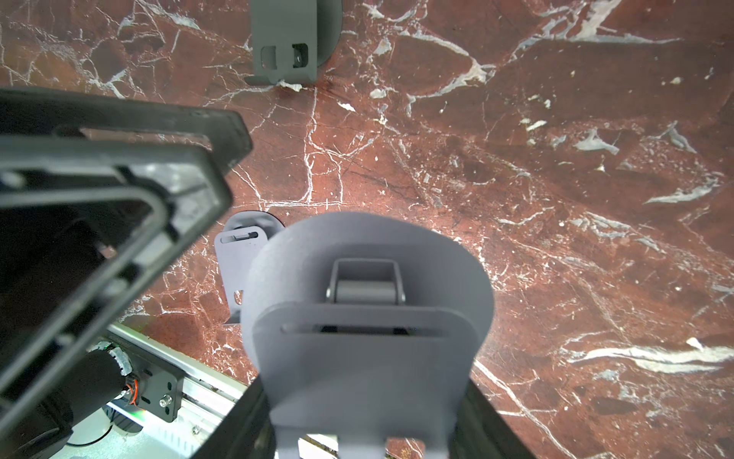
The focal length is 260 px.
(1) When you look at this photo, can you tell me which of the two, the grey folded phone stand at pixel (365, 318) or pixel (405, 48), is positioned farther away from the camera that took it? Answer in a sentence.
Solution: When the grey folded phone stand at pixel (365, 318) and pixel (405, 48) are compared by camera distance, the farther is pixel (405, 48).
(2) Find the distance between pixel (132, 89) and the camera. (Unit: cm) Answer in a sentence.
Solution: The camera is separated from pixel (132, 89) by 27.2 cm.
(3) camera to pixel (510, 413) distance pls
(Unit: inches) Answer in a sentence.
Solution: Pixel (510, 413) has a depth from the camera of 8.8 in.
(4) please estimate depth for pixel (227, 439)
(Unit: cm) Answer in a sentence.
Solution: The camera is separated from pixel (227, 439) by 6.2 cm.
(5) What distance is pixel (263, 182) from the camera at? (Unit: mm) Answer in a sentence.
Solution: The estimated depth of pixel (263, 182) from the camera is 248 mm.
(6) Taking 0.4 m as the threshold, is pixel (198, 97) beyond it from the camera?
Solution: No
